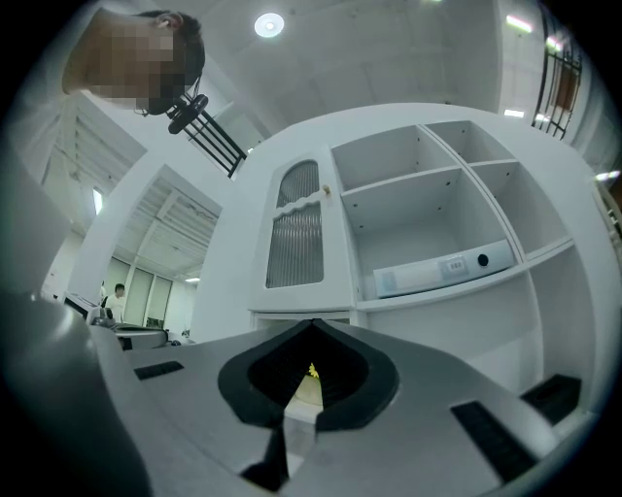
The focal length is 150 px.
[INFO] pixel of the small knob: [327, 191]
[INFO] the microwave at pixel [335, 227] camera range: No microwave visible
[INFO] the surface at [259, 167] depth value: 151.4 cm
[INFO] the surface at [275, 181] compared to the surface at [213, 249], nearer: The surface at [275, 181]
